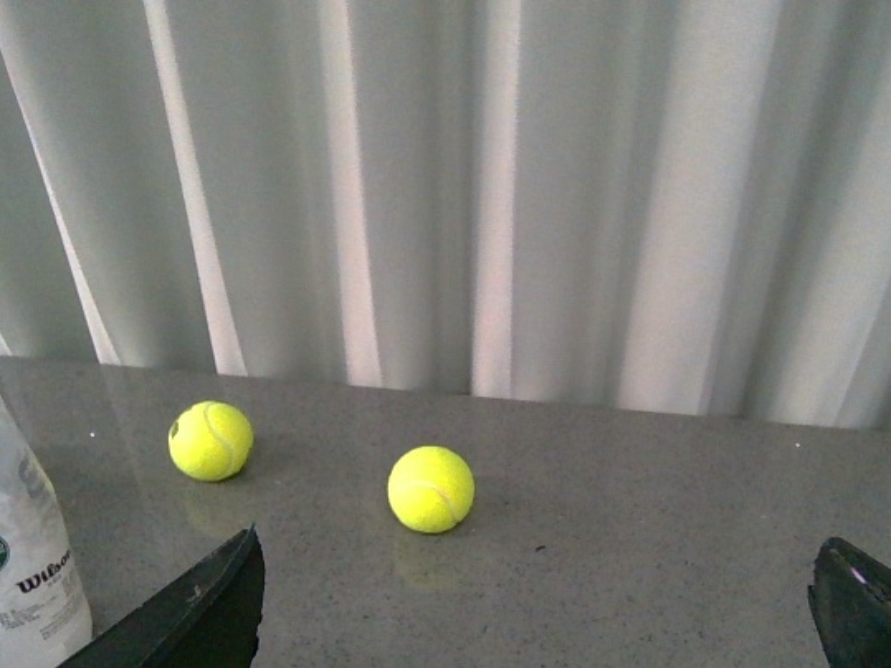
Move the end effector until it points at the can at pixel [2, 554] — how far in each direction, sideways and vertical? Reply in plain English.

Correction is 239 mm to the left and 154 mm down.

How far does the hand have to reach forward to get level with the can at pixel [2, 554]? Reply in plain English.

163 mm in the pointing direction.

